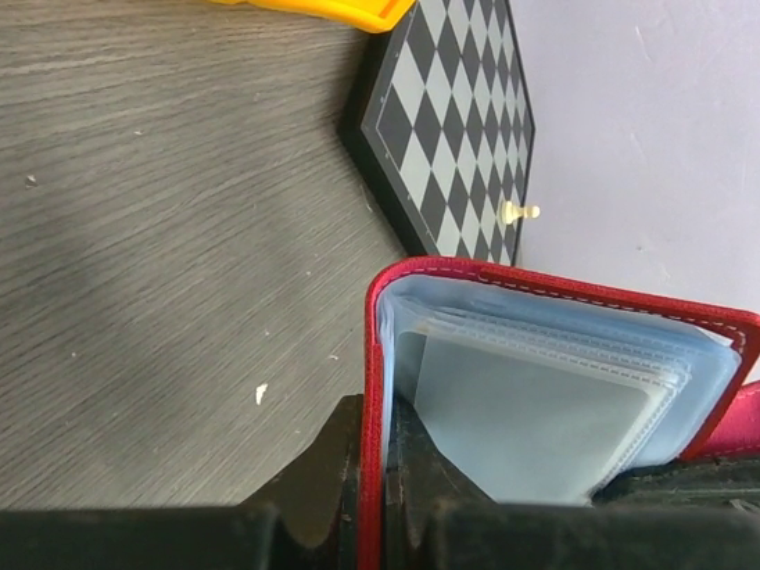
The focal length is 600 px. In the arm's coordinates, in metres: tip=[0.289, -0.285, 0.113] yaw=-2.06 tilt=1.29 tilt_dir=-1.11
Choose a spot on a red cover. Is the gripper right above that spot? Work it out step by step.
Red cover: at (735, 325)
Where the gripper would land: (370, 407)
Offset right in the picture ~ -0.013 m, after correcting for the viewing angle (in raw pixels, the point is right of the landing spot)
Offset up in the picture ~ 0.019 m
Picture right, in the arm's axes = (cos(yaw), sin(yaw)) = (cos(-2.06), sin(-2.06)) = (-0.470, -0.883)
Picture up, in the arm's axes = (-sin(yaw), cos(yaw)) = (0.883, -0.470)
Move = offset right * picture right + offset up * picture up = -0.013 * (-0.470, -0.883) + 0.019 * (0.883, -0.470) = (0.023, 0.003) m
Target = tip + move = (0.289, -0.285) + (0.023, 0.003) = (0.312, -0.282) m
Length of the move = sqrt(0.023**2 + 0.003**2) = 0.023 m
Lined up (within 0.02 m)? 0.023 >= 0.02, so no
